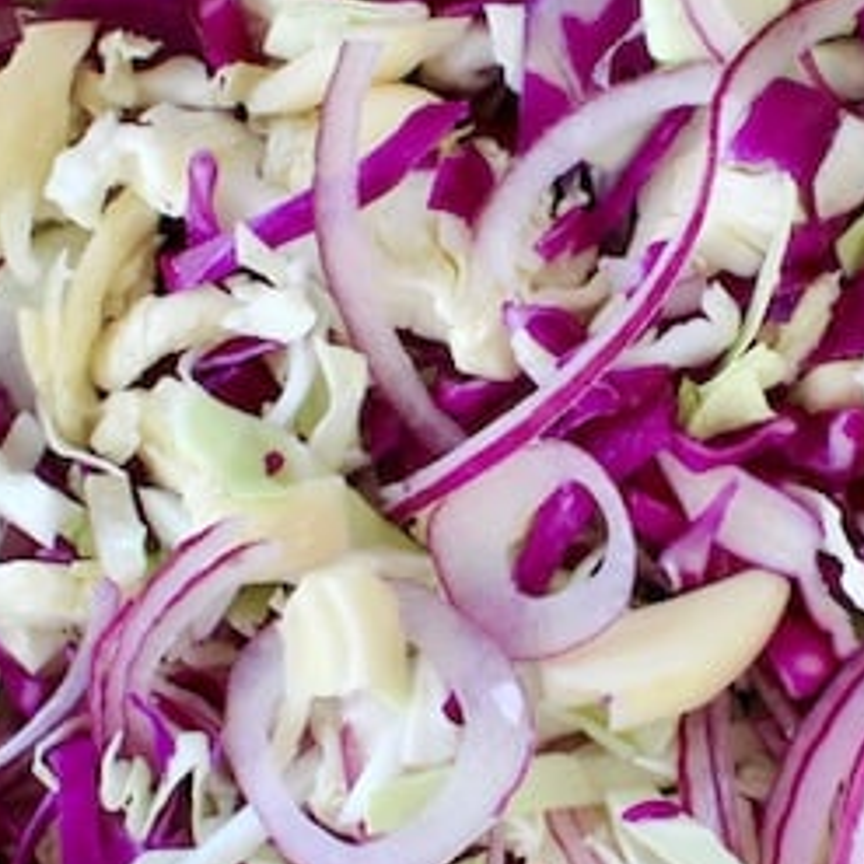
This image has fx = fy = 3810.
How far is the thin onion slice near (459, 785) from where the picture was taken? The camera sees the thin onion slice near (459, 785) at a depth of 38.1 centimeters.
